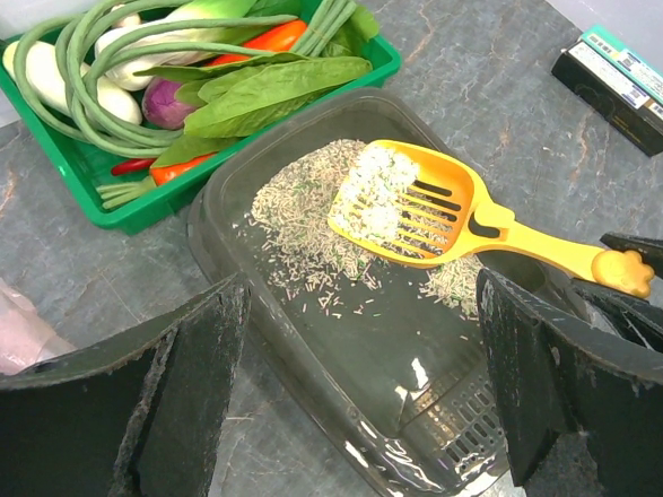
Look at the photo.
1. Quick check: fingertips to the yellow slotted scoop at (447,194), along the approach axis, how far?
175 millimeters
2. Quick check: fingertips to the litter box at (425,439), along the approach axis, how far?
12 millimeters
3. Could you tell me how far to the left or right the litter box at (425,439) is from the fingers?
46 millimeters right
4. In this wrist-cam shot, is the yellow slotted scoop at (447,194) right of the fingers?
yes
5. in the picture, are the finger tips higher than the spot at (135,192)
no
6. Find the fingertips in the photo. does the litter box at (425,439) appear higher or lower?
lower
